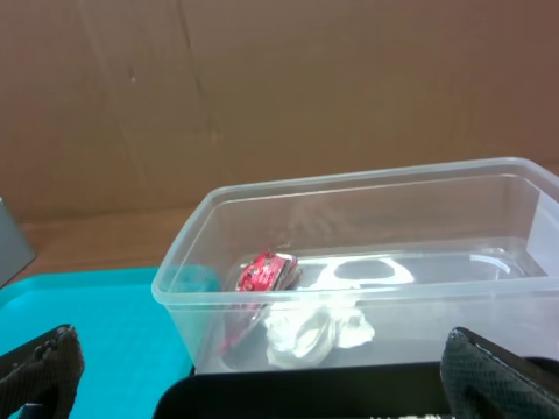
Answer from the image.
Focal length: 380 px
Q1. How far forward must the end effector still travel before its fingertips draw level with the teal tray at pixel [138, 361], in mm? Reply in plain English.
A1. Around 185 millimeters forward.

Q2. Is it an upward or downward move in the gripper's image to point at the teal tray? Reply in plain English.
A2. Shift down, then it points at the teal tray.

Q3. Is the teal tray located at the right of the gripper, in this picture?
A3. No.

